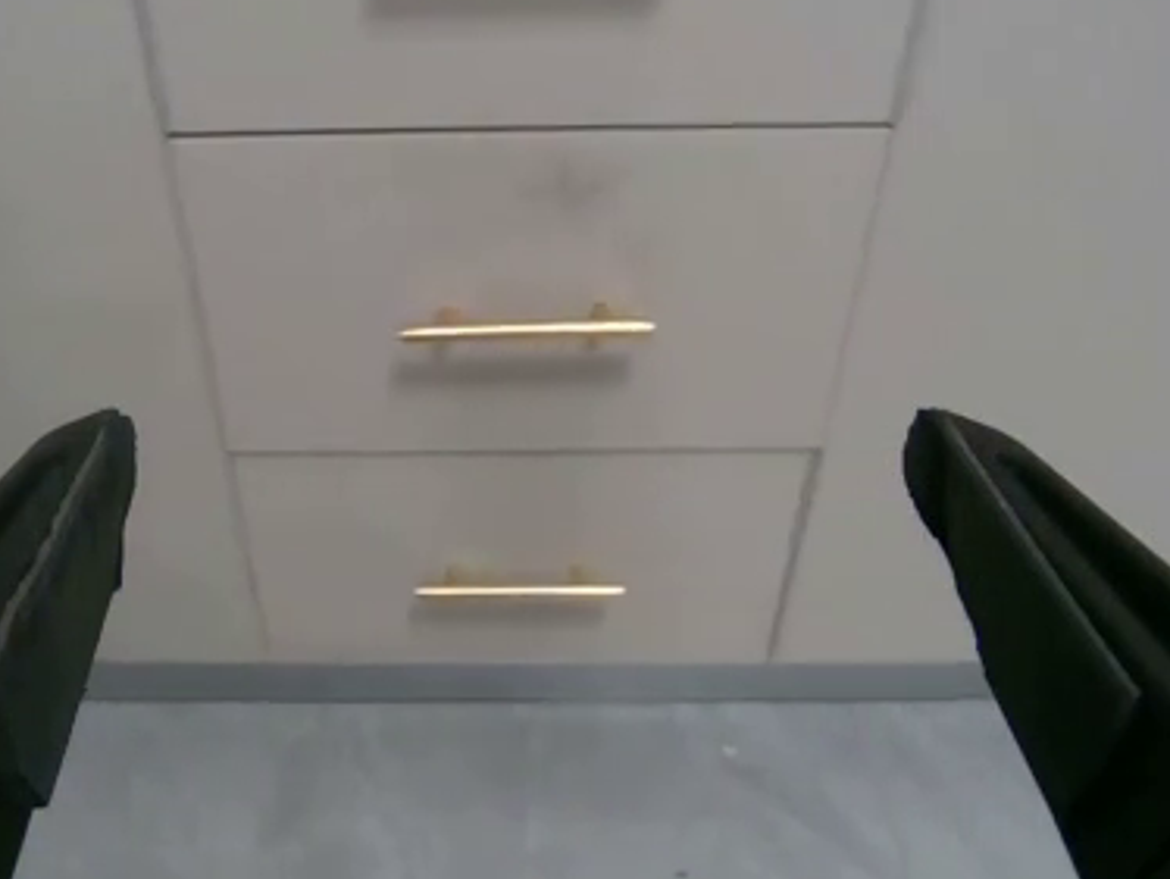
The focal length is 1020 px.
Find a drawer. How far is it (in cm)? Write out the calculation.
Location: (336, 26)
Edge pixels: (148, 15), (908, 15)
Size in the image = 908 - 148 = 760 px
Actual size: about 40.5 cm
Distance from the camera = focal length * actual size / size in the image = 1020 * 40.5 / 760 = 54.4 cm
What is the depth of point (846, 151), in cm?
58.7
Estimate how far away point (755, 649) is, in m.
0.874
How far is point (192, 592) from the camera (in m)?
0.838
